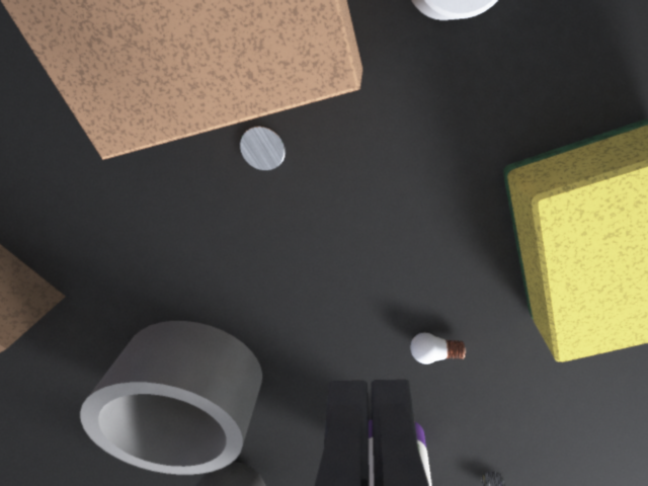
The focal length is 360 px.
What depth would a depth sensor at the camera report for the coin at (262, 148)?
A. 7.1 inches B. 13.0 inches C. 23.9 inches
A

What depth would a depth sensor at the camera report for pixel (169, 290)?
A. 4.3 inches B. 2.0 inches C. 20.4 inches D. 9.4 inches
D

What depth would a depth sensor at the camera report for the box at (186, 62)?
A. 4.3 inches B. 6.1 inches C. 8.7 inches
A

What depth would a depth sensor at the camera report for the sponge at (613, 236)?
A. 3.4 inches B. 5.6 inches C. 15.3 inches D. 9.3 inches
B

What depth would a depth sensor at the camera report for the bulb at (435, 348)?
A. 3.1 inches B. 5.2 inches C. 14.5 inches D. 8.7 inches
D

